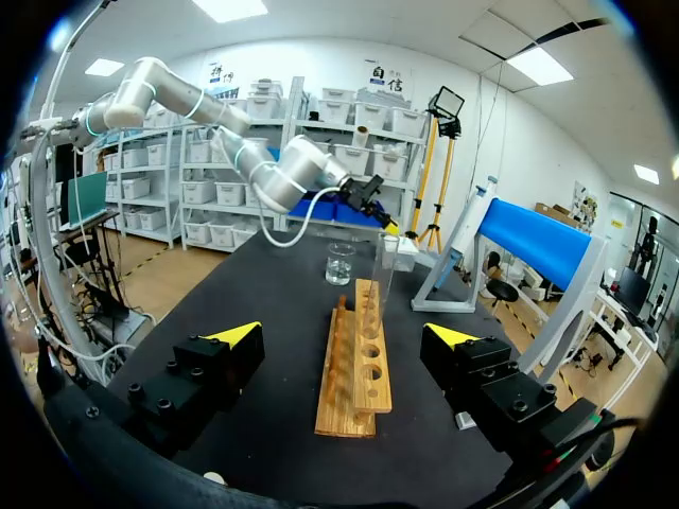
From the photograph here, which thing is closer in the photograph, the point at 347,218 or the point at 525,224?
the point at 525,224

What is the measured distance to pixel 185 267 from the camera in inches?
69.73

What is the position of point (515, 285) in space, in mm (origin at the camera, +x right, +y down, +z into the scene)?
(2028, 443, 2064)

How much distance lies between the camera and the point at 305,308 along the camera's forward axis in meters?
0.42

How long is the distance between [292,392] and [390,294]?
332mm

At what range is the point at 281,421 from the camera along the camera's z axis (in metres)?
0.20

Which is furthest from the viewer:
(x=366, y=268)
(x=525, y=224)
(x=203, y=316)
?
(x=366, y=268)

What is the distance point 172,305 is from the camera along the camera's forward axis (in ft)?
4.15

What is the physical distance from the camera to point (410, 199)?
2296 mm

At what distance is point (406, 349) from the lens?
342 mm

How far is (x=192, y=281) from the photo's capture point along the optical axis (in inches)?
63.32

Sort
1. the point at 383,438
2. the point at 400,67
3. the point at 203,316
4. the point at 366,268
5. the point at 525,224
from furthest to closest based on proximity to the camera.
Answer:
the point at 400,67
the point at 366,268
the point at 203,316
the point at 525,224
the point at 383,438

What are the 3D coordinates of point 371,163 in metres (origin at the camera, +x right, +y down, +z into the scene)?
(0.238, -0.728, 1.823)

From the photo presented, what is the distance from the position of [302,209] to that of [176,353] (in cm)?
189.5

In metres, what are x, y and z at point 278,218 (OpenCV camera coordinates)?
(-0.595, -0.268, 1.962)

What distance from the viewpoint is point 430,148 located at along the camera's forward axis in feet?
5.33

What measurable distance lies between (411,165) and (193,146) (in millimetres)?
2259

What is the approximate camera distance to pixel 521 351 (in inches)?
49.15

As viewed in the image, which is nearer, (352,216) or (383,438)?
(383,438)

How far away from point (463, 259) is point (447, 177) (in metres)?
1.22

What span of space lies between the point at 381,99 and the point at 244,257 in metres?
2.26

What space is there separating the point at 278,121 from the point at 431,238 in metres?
1.76
